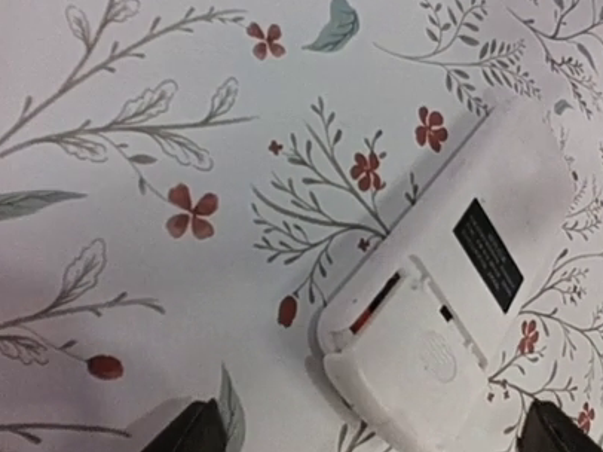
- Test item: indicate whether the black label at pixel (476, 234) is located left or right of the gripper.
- right
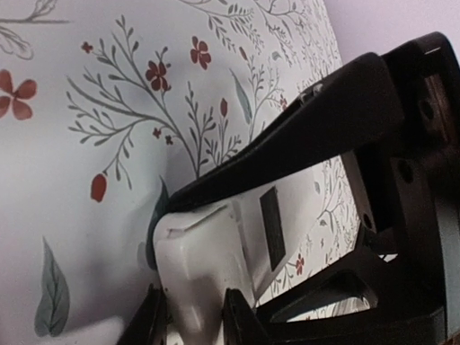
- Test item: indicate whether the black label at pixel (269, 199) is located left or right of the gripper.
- right
